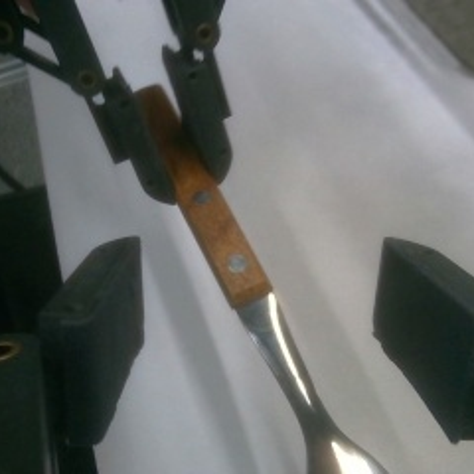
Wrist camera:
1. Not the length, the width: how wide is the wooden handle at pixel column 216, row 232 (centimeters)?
1.3 cm
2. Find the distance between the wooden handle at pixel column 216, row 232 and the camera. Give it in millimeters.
130 mm
